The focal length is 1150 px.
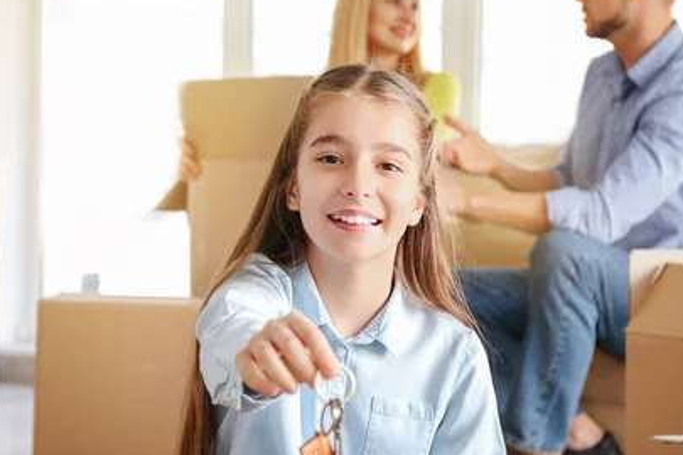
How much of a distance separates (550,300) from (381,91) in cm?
105

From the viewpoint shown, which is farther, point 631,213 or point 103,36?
point 103,36

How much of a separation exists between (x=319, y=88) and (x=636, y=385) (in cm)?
49

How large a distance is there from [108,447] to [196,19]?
3.02 meters

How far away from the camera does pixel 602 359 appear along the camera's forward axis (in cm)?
229

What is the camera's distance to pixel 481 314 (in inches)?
92.1

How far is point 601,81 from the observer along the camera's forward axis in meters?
2.42

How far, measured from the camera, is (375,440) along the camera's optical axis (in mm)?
1070

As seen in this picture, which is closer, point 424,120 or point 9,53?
point 424,120

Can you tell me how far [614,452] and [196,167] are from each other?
3.33 feet

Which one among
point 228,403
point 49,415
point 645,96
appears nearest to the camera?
point 228,403

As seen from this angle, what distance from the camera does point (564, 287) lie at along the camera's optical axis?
211cm

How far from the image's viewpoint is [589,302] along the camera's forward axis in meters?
2.11

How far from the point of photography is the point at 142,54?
4727 millimetres

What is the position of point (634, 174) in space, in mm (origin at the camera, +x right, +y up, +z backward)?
(554, 100, -2170)

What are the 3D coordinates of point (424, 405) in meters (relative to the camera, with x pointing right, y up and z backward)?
(0.08, -0.17, -1.09)

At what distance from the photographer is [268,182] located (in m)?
1.19

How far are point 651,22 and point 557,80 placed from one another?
1.75 meters

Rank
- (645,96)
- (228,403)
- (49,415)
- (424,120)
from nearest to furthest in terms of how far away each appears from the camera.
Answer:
(228,403)
(424,120)
(49,415)
(645,96)

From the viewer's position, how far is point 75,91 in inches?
191

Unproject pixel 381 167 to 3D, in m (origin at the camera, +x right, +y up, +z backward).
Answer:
(0.04, 0.06, -1.12)

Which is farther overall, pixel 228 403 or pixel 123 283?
pixel 123 283

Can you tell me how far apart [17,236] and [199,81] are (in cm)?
306
